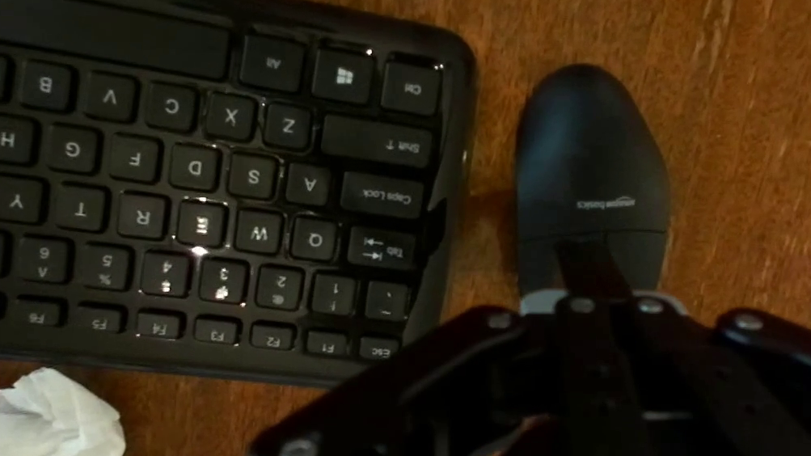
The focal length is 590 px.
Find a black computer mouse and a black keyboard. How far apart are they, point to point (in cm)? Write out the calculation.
Black computer mouse: pixel (591, 151), depth ~ 21.7 cm
Black keyboard: pixel (183, 167), depth ~ 20.0 cm
Gap in the image plane ~ 14.1 cm
Depth gap = 21.7 - 20.0 = 1.7 cm
Distance = sqrt(gap in the image plane**2 + depth gap**2) = sqrt(14.1**2 + 1.7**2) = 14.2 cm
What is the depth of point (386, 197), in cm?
21.2
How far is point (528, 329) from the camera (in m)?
0.13
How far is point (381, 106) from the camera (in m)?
0.21
